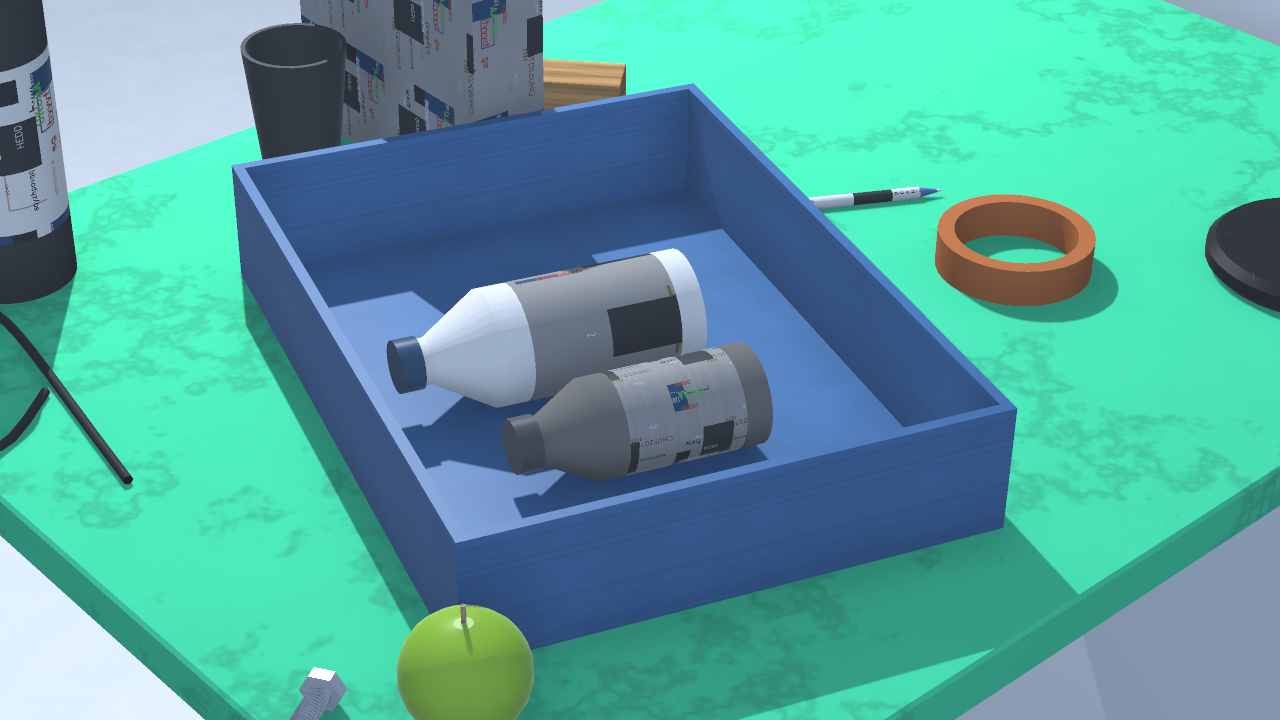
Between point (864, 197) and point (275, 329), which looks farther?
point (864, 197)

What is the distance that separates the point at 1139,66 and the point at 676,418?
0.627 metres

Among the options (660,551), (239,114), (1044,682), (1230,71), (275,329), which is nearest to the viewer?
(660,551)

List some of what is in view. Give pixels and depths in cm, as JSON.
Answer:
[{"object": "pen", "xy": [871, 197], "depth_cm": 153.3}]

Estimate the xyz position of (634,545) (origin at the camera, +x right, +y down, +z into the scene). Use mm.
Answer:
(-3, 89, 1149)

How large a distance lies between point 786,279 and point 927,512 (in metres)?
0.250

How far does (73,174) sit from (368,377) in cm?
223.3

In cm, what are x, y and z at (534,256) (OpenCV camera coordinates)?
(-6.5, -6.4, 147.0)

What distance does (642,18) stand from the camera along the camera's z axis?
177.4 cm

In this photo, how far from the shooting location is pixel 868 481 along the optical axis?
118.9 cm

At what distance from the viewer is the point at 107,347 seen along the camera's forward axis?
1.381 m

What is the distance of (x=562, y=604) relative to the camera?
1149 mm

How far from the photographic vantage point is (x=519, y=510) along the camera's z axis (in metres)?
1.247

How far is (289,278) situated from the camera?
1.325 m

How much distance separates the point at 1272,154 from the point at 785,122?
0.328 m

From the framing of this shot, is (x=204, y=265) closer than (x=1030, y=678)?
Yes

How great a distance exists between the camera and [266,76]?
4.853 feet

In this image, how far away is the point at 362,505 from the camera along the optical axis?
125.4 cm
